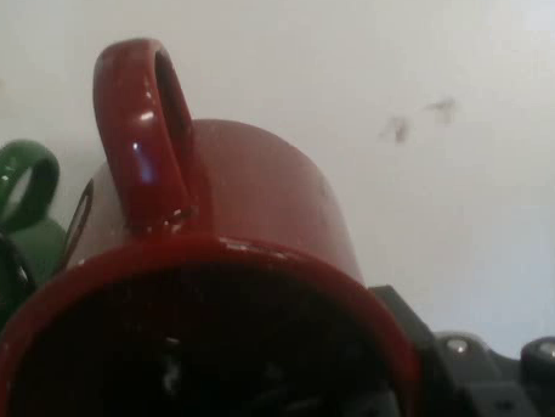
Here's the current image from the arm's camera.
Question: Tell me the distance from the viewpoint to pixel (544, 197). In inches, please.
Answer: It's roughly 12.3 in from the lens.

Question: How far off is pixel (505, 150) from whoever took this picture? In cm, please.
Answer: About 31.3 cm from the camera.

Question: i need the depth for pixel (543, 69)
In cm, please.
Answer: Estimated at 31.1 cm.

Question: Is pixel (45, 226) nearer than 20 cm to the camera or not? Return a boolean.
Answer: false

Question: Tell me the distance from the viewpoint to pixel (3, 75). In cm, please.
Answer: It's about 31.8 cm away.

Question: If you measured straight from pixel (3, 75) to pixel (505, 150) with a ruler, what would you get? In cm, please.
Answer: Just about 21.8 cm.

